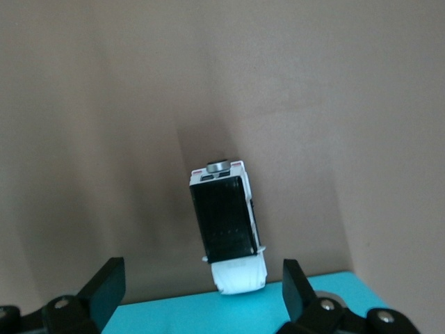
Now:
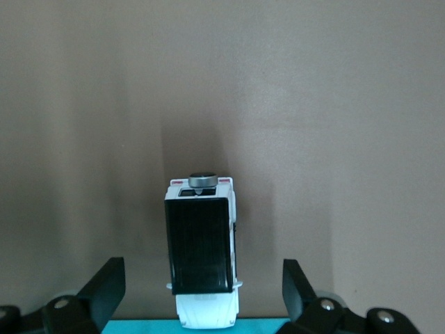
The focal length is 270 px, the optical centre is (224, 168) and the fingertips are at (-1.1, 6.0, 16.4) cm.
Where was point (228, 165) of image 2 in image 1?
[238, 151]
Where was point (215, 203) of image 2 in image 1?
[231, 181]
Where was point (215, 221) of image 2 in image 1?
[233, 197]
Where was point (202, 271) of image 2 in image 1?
[230, 241]
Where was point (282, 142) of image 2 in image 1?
[281, 124]
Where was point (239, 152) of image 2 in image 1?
[245, 138]
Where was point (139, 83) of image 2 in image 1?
[151, 94]
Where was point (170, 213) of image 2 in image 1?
[196, 196]
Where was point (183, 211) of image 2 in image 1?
[205, 192]
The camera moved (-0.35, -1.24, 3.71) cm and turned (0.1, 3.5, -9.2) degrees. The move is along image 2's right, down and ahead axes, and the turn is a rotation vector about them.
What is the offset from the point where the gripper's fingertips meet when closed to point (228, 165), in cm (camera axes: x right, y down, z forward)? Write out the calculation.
Match in image 1: (238, 151)
Lens distortion: small, but the parallax is too slight for a reliable depth
Estimated depth ≈ 22.4 cm
Right of the camera = (x − centre x) × depth ÷ focal length = (228 − 224) × 22.4 ÷ 270 = 0.3 cm
Down from the camera = (y − centre y) × depth ÷ focal length = (165 − 168) × 22.4 ÷ 270 = -0.2 cm
Offset = (right, down, depth) − fingertips = (0.3, -0.2, 22.4) − (-1.1, 6.0, 16.4) = (1.4, -6.2, 6.0) cm
Is that point where the fingertips would close? no
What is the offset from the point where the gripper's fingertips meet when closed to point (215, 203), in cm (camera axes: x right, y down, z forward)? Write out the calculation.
Match in image 1: (231, 181)
Lens distortion: small
Corrected for the turn = (231, 181) rotated by (-0.1, -3.5, 9.2) degrees = (212, 181)
Parallax in y = 181 − 203 = -22 px
Pixels from centre = 181 − 168 = 13 px
Depth = (focal length × move down − pixels from centre × move ahead) ÷ parallax = (270 × (-1.24) − 13 × 3.71) ÷ (-22) = (-334.8 − 48.23) ÷ (-22) = -383.03 ÷ (-22) = 17.4 cm
Right of the camera = (x − centre x) × depth ÷ focal length = (215 − 224) × 17.4 ÷ 270 = -0.6 cm
Down from the camera = (y − centre y) × depth ÷ focal length = (203 − 168) × 17.4 ÷ 270 = 2.3 cm
Offset = (right, down, depth) − fingertips = (-0.6, 2.3, 17.4) − (-1.1, 6.0, 16.4) = (0.5, -3.7, 1.0) cm
Is that point where the fingertips would close? no
